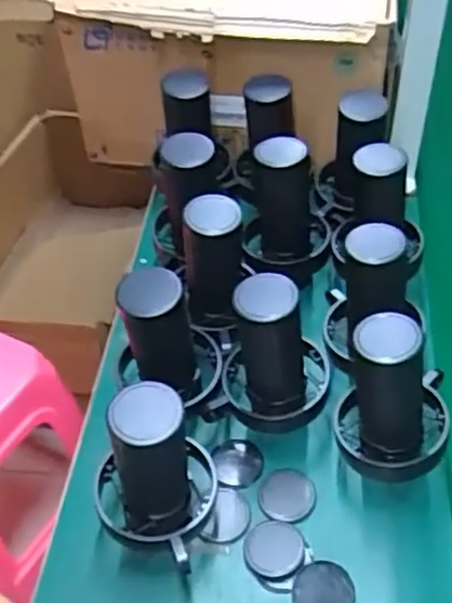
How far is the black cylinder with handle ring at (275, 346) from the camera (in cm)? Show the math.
Endpoints: (276, 272), (276, 433)
Real size ≈ 14.3 cm
Size in pixels = 433 − 272 = 161 px
Focal length ≈ 690 px
Depth = focal length × real size / size in pixels = 690 × 14.3 / 161 = 61.3 cm
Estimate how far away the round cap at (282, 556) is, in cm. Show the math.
Endpoints: (249, 530), (301, 568)
Real size ≈ 5.5 cm
Size in pixels = √((301 − 249)² + (568 − 530)²) = 64 px
Depth = focal length × real size / size in pixels = 690 × 5.5 / 64 = 59.3 cm
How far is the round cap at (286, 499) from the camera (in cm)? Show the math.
Endpoints: (257, 495), (316, 495)
Real size ≈ 5.4 cm
Size in pixels = 316 − 257 = 59 px
Depth = focal length × real size / size in pixels = 690 × 5.4 / 59 = 63.2 cm
